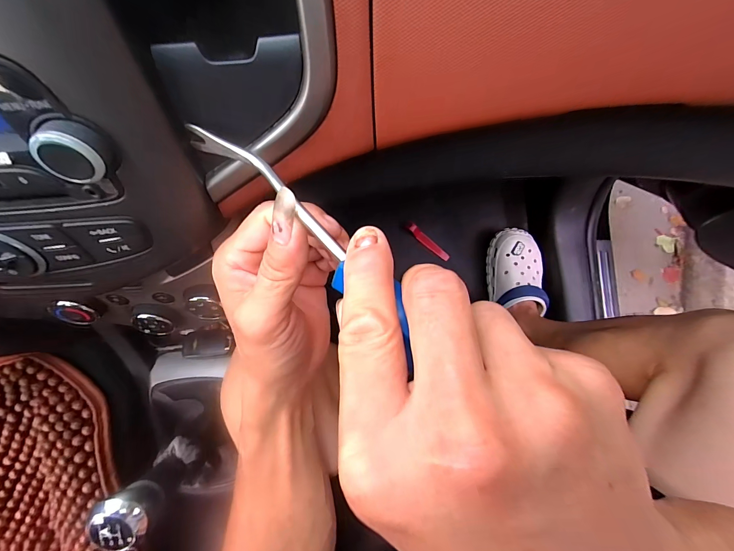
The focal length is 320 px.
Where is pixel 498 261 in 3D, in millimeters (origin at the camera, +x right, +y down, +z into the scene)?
(265, -28, 649)

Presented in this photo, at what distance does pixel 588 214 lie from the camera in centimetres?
60.8

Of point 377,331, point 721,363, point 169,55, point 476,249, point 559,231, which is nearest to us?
point 377,331

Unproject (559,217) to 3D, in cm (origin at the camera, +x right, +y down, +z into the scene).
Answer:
(36.7, -11.1, 61.2)

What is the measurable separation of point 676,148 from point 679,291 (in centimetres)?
62.1

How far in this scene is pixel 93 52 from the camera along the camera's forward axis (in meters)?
0.12

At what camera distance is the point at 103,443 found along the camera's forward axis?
14.83 inches

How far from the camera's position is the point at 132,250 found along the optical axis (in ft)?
0.65

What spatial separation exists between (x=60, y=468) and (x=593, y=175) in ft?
2.75

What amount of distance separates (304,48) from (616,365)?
1.516 feet

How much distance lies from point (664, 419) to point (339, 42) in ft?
1.30

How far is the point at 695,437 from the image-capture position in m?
0.28

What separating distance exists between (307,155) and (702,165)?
1.514 feet

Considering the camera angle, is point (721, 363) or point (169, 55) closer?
point (169, 55)

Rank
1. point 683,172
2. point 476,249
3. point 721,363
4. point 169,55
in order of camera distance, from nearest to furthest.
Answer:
point 169,55, point 721,363, point 683,172, point 476,249

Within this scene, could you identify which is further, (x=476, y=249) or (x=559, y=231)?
(x=476, y=249)

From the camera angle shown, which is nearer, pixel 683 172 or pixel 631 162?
pixel 683 172

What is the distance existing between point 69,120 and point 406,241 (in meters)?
0.60

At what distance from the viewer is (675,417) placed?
0.28 m

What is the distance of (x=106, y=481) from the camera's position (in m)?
0.37

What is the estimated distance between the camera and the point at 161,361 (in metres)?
0.42

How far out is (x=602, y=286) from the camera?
2.070 feet

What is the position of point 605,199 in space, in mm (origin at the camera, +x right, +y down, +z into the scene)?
(443, -141, 595)
